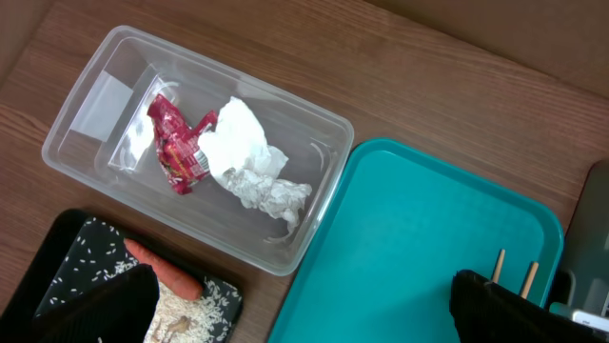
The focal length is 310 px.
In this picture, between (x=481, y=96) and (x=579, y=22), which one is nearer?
(x=579, y=22)

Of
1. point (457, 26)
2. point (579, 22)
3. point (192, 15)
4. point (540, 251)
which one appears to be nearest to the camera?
point (579, 22)

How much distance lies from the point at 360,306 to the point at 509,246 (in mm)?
219

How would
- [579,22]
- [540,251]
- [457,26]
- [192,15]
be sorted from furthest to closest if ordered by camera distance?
[192,15] → [457,26] → [540,251] → [579,22]

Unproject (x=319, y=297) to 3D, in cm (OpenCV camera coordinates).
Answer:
(1.8, 16.8, 41.4)

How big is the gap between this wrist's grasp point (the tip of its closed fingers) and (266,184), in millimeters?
311

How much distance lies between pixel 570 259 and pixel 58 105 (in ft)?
2.47

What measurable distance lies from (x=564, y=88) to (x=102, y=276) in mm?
717

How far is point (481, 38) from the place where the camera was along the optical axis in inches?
17.63

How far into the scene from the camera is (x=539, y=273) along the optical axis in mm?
406

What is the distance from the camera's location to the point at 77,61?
473mm

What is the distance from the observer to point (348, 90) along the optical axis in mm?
457

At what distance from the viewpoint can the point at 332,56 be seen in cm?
46.6

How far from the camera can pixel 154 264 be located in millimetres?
409

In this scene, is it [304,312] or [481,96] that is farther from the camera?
[481,96]

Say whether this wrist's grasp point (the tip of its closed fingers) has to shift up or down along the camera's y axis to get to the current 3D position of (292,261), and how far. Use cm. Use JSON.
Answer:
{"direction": "down", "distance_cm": 7.3}

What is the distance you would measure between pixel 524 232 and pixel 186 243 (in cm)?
46.8

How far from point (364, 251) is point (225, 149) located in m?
0.23

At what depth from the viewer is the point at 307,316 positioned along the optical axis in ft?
1.35

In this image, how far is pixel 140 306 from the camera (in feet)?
0.28

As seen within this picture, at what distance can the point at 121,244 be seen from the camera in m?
0.43

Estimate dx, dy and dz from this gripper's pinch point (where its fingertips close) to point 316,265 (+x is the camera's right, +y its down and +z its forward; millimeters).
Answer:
(15, 92, 325)

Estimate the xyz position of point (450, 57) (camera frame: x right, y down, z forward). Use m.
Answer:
(0.217, -0.172, 0.461)

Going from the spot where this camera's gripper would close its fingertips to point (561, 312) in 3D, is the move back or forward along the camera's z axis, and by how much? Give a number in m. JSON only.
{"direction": "forward", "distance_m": 0.159}

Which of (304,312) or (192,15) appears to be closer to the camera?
(304,312)

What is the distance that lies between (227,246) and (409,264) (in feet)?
0.80

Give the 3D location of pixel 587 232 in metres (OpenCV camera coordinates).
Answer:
(0.362, 0.078, 0.393)
